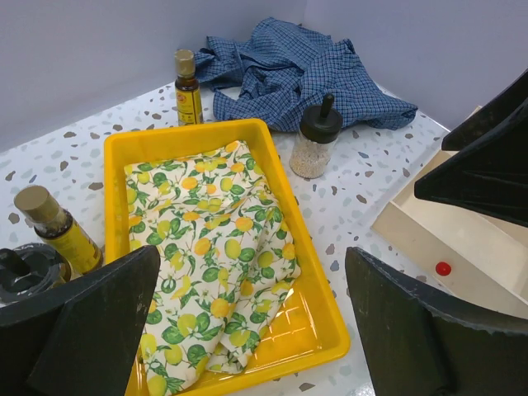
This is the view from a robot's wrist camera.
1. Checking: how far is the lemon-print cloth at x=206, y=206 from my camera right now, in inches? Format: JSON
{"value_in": 17.9}
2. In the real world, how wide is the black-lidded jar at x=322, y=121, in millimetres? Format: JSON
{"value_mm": 57}
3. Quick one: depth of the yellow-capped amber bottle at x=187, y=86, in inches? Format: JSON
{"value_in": 19.0}
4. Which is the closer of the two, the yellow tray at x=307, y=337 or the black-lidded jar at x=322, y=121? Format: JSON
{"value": "yellow tray"}
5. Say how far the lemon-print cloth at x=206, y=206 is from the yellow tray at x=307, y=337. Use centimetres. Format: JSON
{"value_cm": 21.9}
